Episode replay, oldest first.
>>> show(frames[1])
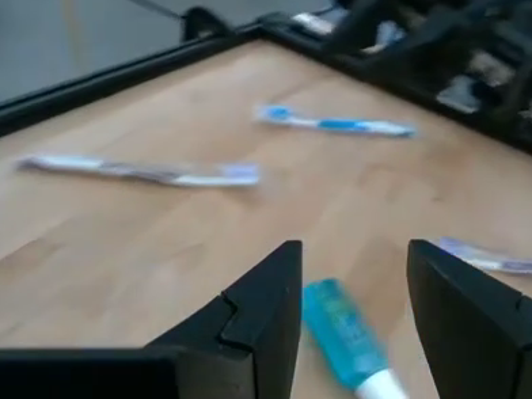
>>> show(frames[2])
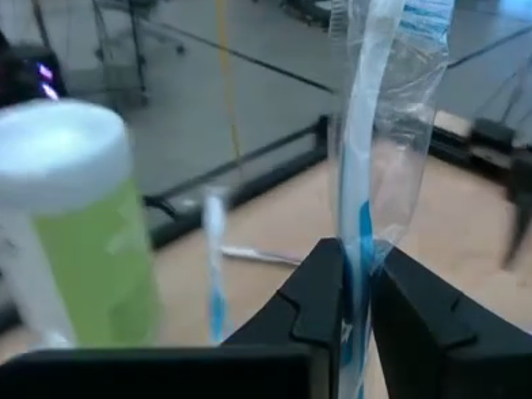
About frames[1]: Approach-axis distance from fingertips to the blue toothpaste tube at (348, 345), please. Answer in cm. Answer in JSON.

{"estimate_cm": 11.2}

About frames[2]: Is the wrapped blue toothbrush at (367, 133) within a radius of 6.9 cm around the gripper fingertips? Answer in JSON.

{"estimate": true}

